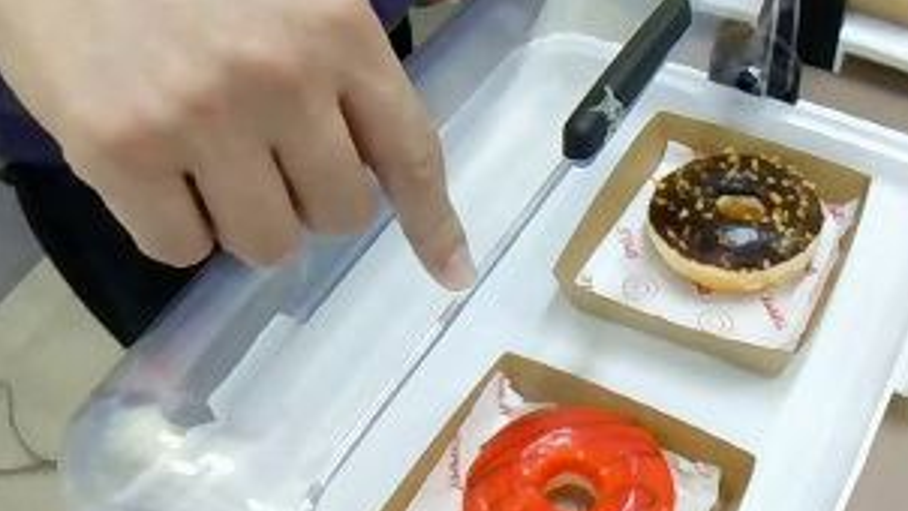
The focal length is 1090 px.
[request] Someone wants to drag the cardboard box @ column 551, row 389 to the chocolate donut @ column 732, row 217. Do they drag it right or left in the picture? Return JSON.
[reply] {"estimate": "right"}
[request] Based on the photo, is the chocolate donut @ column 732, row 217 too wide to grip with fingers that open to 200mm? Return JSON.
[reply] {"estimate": false}
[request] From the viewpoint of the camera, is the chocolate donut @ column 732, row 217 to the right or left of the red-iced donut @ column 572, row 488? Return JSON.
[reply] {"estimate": "right"}
